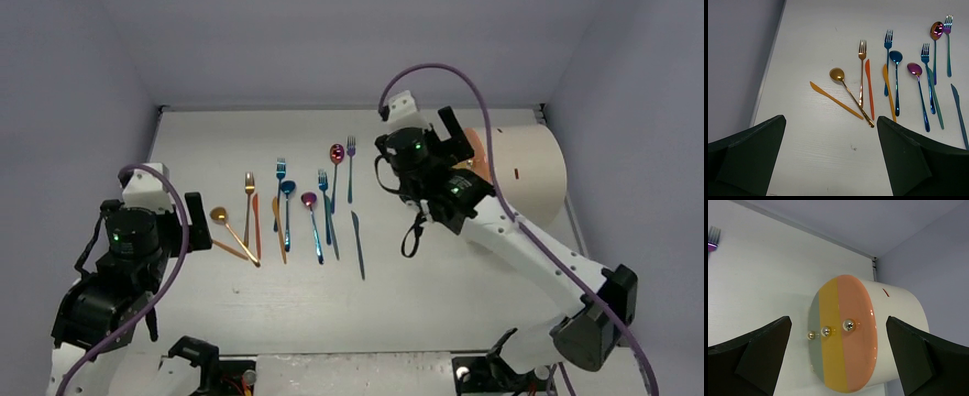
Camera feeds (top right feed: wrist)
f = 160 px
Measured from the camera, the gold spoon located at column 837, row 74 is 46.3 cm away.
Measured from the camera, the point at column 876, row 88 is 45.8 cm away.
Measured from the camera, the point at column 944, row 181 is 6.0 cm away.
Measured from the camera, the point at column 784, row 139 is 42.8 cm away.
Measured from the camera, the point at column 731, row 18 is 36.9 cm away.
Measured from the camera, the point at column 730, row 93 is 39.4 cm away.
